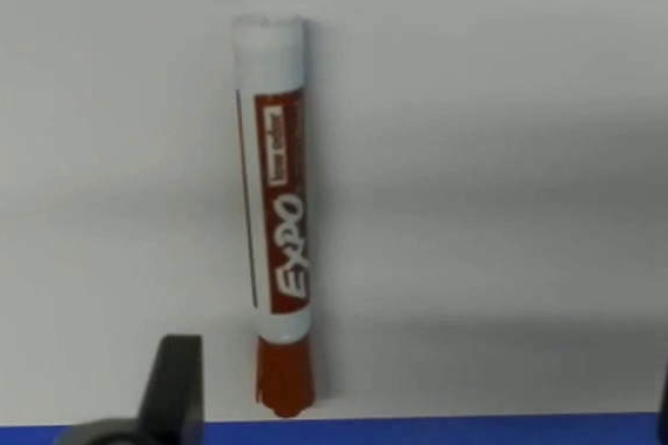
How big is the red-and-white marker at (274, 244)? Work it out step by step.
Physical span ≈ 12.4 cm
Endpoints: (268, 17), (279, 415)
Span in pixels = √((279 − 268)² + (415 − 17)²) = 398 px
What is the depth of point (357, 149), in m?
0.247
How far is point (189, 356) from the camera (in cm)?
14.7
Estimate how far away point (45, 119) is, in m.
0.241
